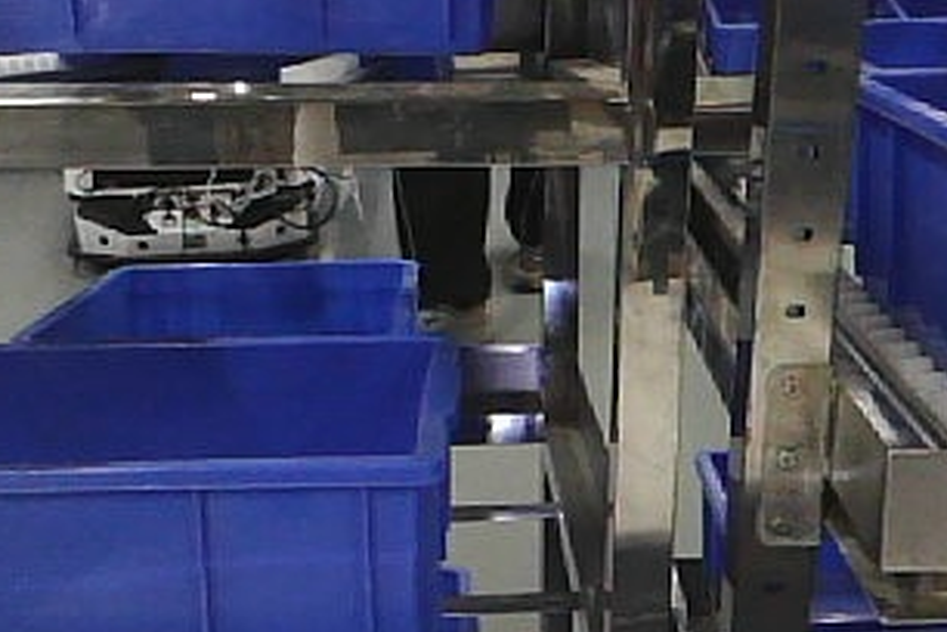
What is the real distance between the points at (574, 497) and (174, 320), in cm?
50.7
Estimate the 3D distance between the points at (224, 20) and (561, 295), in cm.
63.7
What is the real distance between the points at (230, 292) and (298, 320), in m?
0.079
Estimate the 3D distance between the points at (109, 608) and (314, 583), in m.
0.124
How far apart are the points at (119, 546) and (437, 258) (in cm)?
210.3
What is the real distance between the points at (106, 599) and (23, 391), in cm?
37.0
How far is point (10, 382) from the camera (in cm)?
123.9
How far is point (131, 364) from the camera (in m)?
1.229
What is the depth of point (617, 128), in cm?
83.1
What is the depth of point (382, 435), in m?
1.250
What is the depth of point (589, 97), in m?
0.833
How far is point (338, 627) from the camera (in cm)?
94.2
